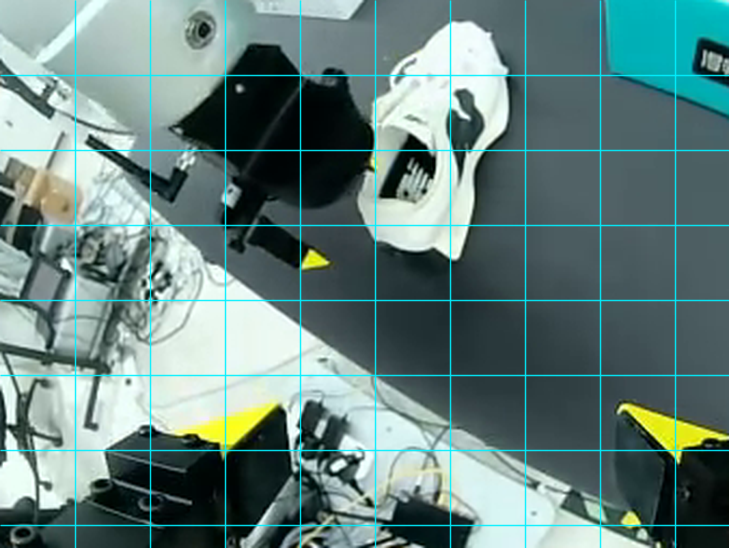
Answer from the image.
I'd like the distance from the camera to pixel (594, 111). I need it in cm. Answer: 42.1cm
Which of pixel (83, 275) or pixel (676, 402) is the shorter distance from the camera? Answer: Pixel (676, 402)
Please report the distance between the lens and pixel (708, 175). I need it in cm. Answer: 34.9cm
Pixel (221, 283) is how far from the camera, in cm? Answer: 168.7cm
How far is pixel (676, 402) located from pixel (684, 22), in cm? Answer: 34.6cm
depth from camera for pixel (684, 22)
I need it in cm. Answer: 28.1cm
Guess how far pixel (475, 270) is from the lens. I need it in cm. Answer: 44.4cm
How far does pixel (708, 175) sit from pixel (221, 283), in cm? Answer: 161.0cm
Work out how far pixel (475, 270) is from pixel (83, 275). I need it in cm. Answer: 189.2cm
